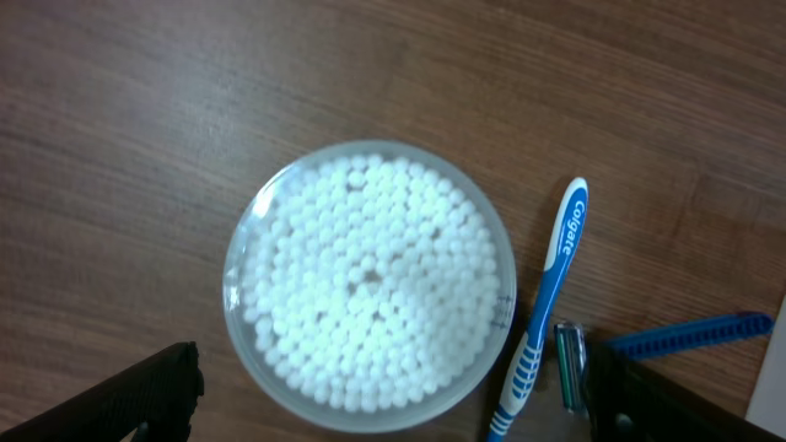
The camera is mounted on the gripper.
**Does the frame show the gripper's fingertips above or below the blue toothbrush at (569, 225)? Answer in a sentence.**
In the frame, the gripper's fingertips are below the blue toothbrush at (569, 225).

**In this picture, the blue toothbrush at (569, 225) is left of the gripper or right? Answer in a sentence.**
Measured against the claw, the blue toothbrush at (569, 225) lies right.

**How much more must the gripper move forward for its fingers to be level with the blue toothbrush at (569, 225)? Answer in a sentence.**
The remaining forward travel before the fingers are even with the blue toothbrush at (569, 225) is 96 millimeters.

